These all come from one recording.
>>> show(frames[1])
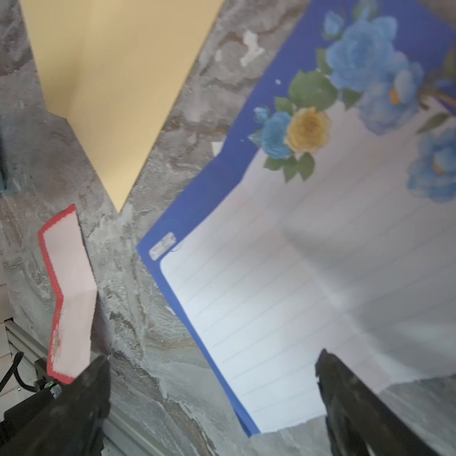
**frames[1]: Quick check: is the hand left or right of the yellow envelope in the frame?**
Right

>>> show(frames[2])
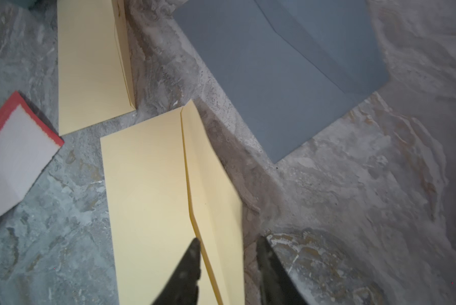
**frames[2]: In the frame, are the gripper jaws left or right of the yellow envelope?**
Right

